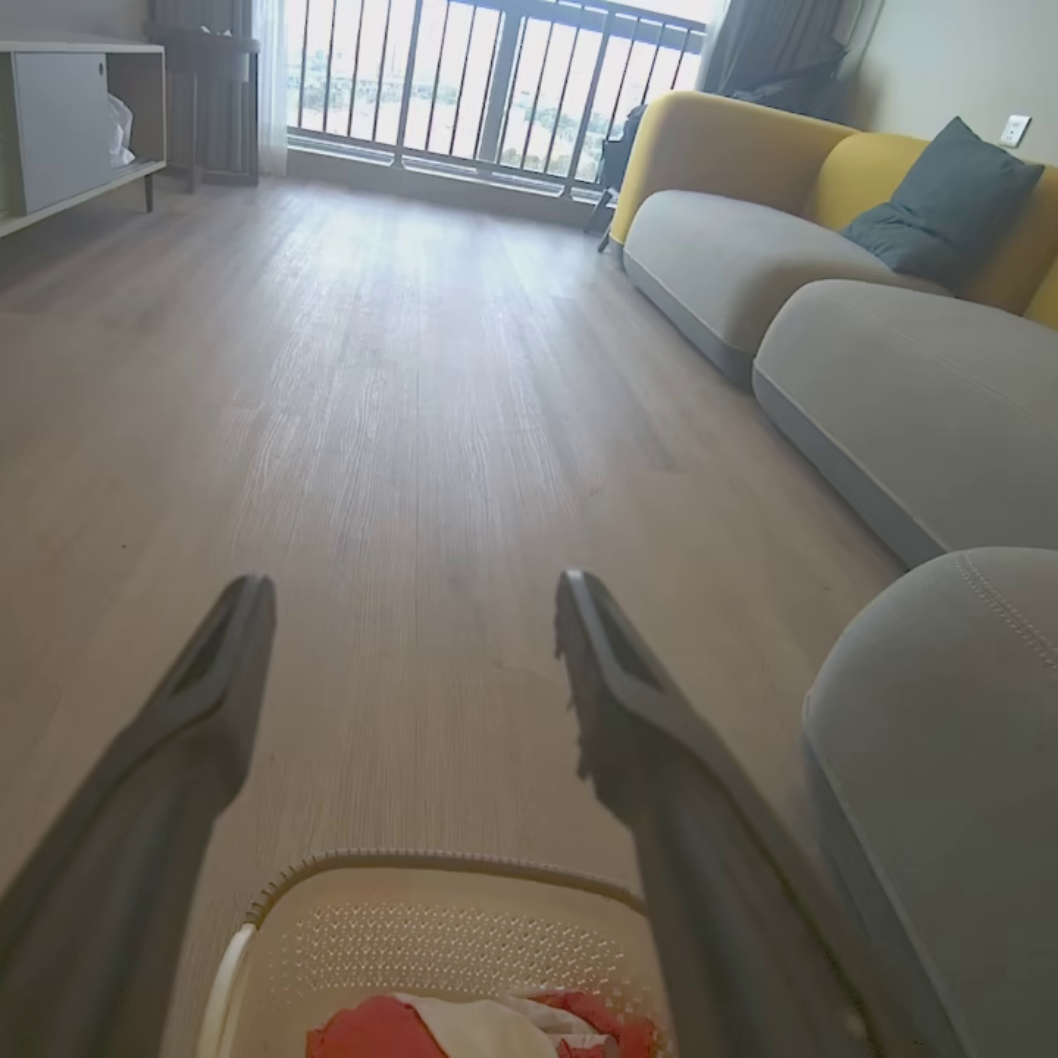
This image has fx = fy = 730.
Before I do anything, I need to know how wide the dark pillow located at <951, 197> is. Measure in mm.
353 millimeters.
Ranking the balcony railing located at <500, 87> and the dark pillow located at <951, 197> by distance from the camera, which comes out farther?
The balcony railing.
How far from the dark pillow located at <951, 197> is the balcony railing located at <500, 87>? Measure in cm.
220.3 centimeters.
